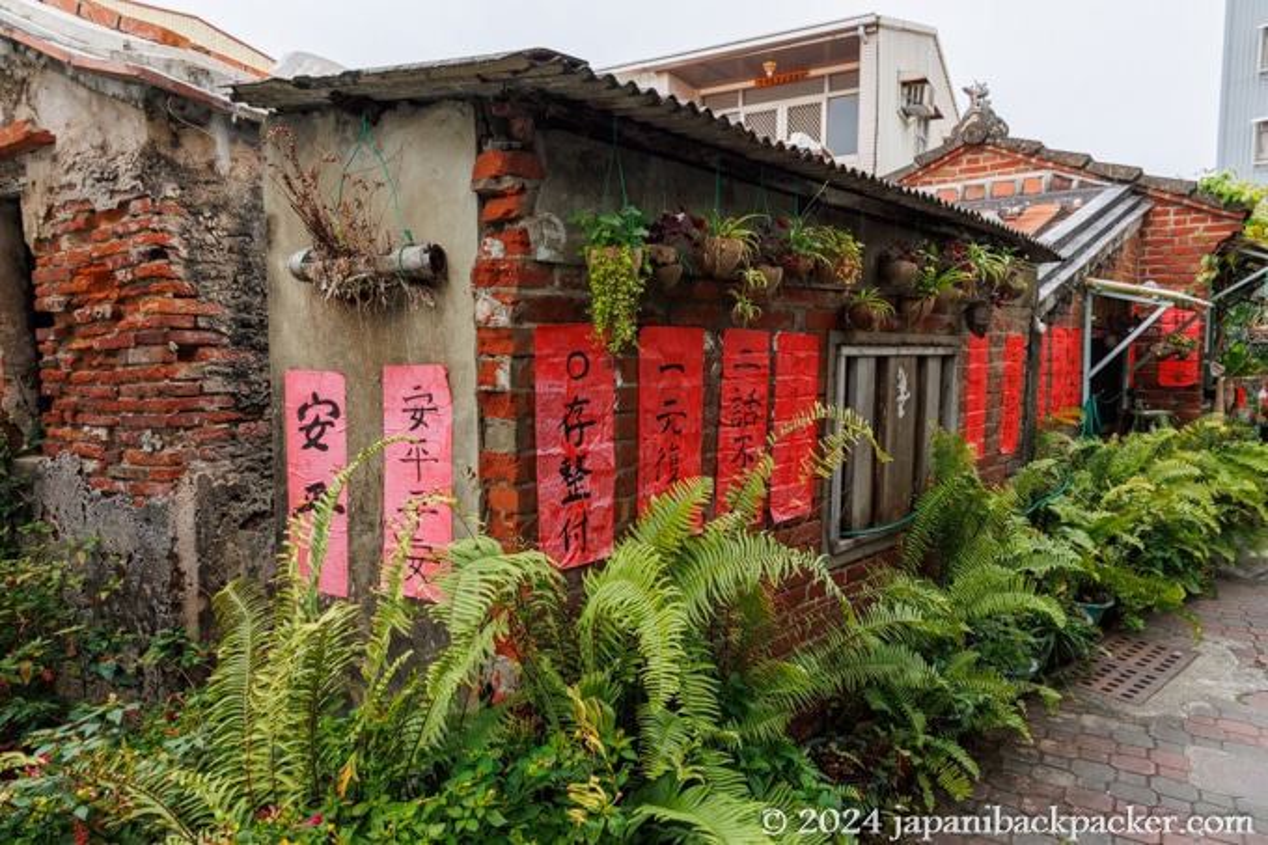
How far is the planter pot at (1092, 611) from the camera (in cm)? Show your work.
Endpoints: (1076, 607), (1114, 605)
Real span ≈ 27.7 cm
Span in pixels = sqrt((1114 - 1076)^2 + (607 - 605)^2) = 38 px
Focal length ≈ 800 px
Distance = focal length * real span / span in pixels = 800 * 27.7 / 38 = 583.2 cm
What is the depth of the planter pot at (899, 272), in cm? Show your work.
Endpoints: (880, 272), (919, 272)
Real span ≈ 23.0 cm
Span in pixels = 919 - 880 = 39 px
Distance = focal length * real span / span in pixels = 800 * 23.0 / 39 = 471.8 cm
